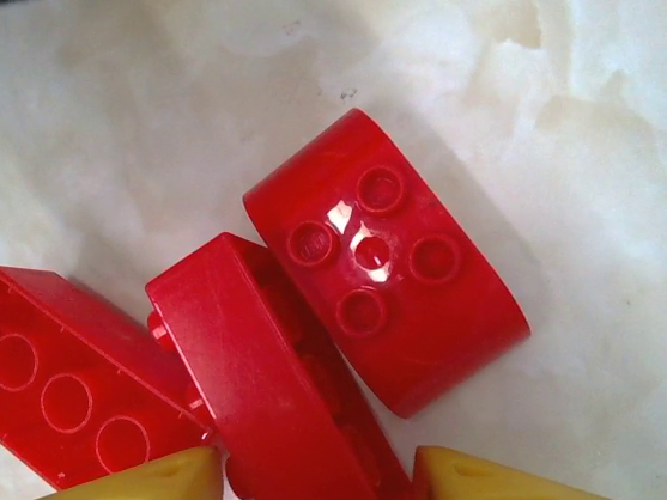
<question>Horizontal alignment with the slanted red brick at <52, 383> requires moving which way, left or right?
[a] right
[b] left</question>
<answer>b</answer>
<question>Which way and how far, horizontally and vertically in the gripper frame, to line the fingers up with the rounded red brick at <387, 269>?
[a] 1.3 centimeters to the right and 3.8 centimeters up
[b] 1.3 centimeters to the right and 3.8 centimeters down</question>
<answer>a</answer>
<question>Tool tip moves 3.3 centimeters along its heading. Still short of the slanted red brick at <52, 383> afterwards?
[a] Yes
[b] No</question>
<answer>b</answer>
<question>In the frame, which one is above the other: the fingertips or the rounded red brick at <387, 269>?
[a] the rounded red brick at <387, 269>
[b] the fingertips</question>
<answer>a</answer>
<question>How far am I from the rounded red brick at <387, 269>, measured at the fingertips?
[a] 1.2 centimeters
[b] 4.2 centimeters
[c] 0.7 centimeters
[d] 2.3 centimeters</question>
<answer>b</answer>
